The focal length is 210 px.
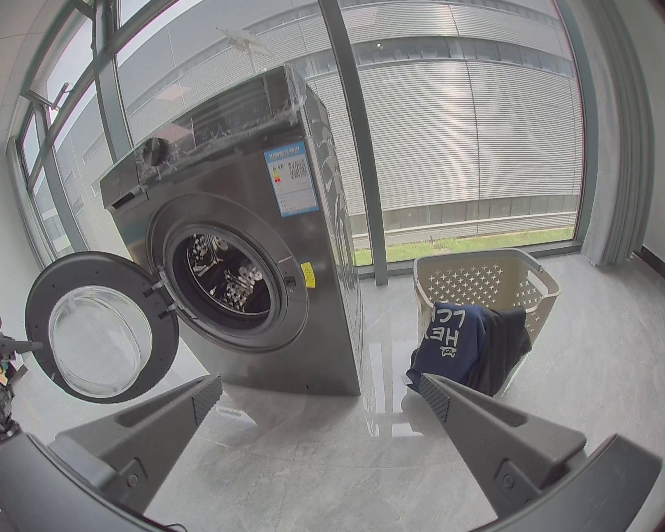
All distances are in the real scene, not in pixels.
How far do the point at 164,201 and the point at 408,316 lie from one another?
0.95 m

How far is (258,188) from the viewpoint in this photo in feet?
1.09

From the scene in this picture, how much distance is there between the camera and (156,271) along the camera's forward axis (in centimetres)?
48.2

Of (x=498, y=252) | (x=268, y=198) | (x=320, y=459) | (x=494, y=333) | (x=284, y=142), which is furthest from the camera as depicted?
(x=498, y=252)

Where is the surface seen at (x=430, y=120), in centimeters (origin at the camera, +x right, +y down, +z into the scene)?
(48.2, -69.7, 86.8)

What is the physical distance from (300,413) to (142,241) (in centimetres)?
69.7

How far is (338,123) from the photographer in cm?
88.2

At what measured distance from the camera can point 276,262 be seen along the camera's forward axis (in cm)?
41.2

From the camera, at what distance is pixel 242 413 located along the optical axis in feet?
2.02

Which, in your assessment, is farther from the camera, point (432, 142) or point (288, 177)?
point (432, 142)

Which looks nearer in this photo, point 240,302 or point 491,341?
point 491,341

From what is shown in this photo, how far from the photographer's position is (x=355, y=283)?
2.138 feet

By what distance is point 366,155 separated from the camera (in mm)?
846

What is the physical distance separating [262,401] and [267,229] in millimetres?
631

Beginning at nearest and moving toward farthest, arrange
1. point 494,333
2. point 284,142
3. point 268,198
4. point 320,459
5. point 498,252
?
point 284,142, point 268,198, point 494,333, point 320,459, point 498,252

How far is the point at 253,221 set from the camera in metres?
0.37

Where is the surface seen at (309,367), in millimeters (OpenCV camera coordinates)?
(-63, 286, 563)

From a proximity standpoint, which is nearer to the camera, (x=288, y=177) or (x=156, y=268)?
(x=288, y=177)

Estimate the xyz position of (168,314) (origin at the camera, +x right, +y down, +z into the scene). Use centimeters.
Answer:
(-45.8, 13.8, 49.1)

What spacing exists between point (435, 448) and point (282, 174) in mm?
737

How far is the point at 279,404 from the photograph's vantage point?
640 mm

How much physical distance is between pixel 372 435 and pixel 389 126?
1230mm

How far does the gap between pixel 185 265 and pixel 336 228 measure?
0.44 metres
